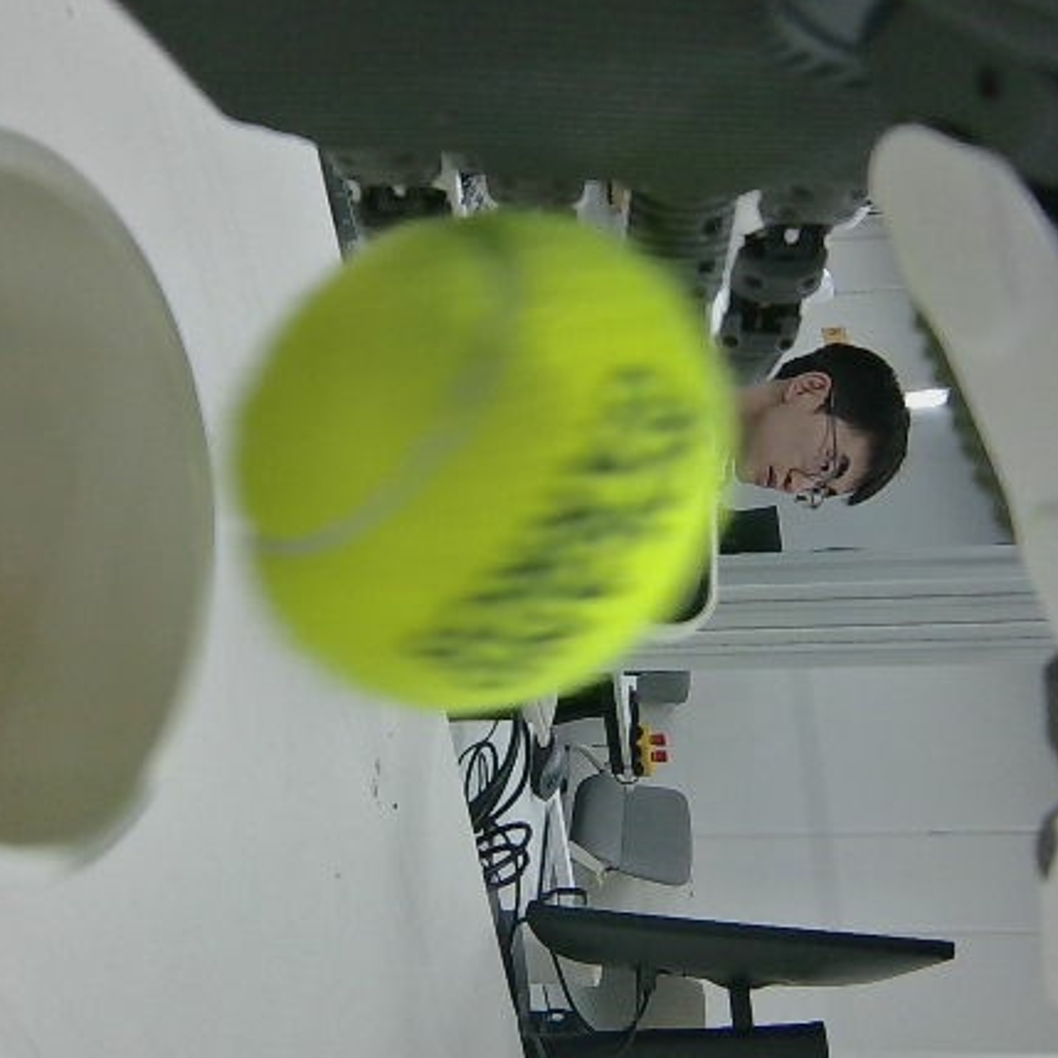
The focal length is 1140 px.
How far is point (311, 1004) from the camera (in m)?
0.488
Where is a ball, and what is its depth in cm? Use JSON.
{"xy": [492, 415], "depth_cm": 11.0}
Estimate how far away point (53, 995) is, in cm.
29.8
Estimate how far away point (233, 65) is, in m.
0.092
